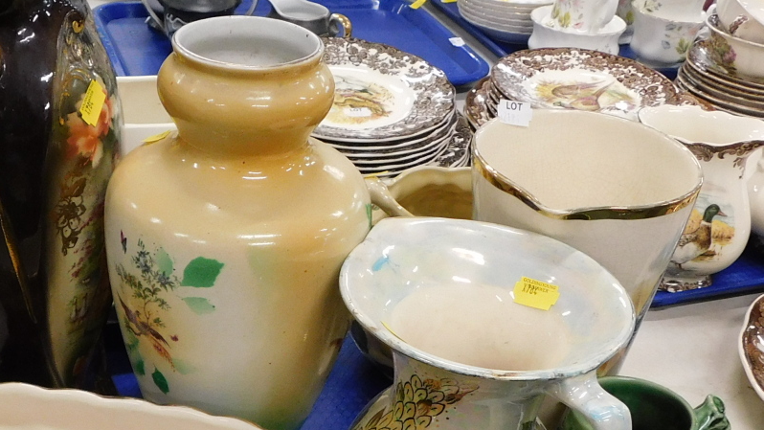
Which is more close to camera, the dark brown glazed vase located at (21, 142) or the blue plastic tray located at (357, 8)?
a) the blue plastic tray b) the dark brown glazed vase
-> b)
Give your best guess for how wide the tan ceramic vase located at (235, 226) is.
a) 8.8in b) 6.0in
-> b)
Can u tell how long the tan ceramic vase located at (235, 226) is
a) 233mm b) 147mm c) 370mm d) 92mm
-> a)
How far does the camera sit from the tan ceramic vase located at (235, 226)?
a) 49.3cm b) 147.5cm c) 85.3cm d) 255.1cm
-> c)
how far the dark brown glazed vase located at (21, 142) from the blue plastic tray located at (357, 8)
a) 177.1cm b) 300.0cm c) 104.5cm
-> c)
